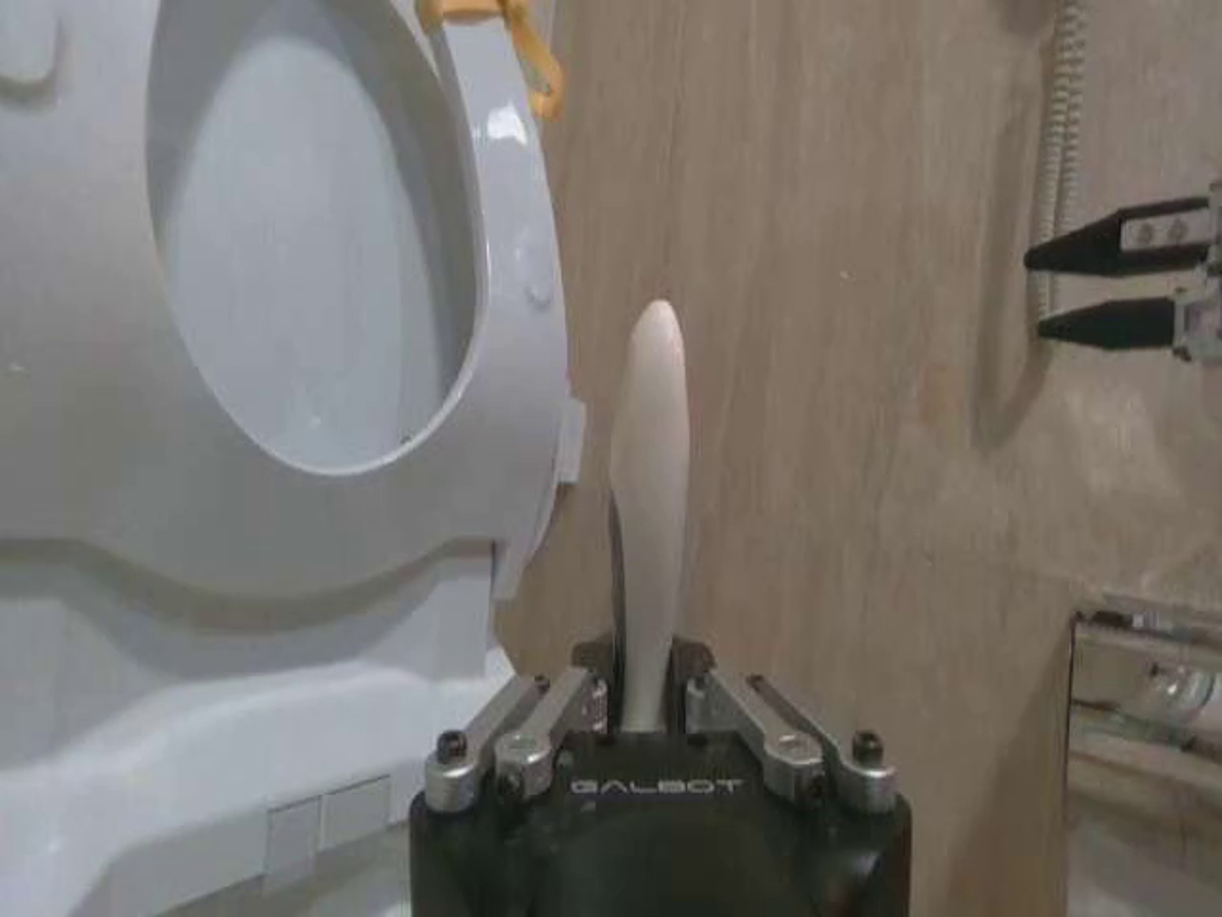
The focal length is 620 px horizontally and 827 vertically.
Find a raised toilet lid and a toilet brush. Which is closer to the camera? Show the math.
Raised toilet lid: at (501, 247), depth ≈ 46.2 cm
Toilet brush: at (648, 501), depth ≈ 17.5 cm
Compare the depths: 17.5 < 46.2
Closer: toilet brush
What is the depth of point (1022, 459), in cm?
56.5
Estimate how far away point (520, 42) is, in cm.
53.1
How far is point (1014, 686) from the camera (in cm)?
55.6
